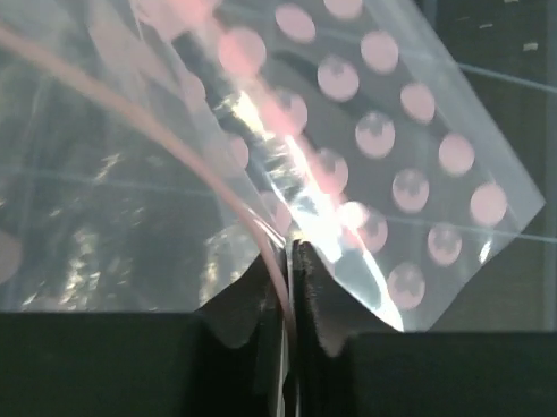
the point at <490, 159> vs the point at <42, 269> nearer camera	the point at <42, 269>
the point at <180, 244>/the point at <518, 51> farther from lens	the point at <518, 51>
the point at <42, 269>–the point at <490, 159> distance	271 mm
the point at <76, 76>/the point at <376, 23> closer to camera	the point at <76, 76>
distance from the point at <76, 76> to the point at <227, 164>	88 mm
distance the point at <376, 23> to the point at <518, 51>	112 mm
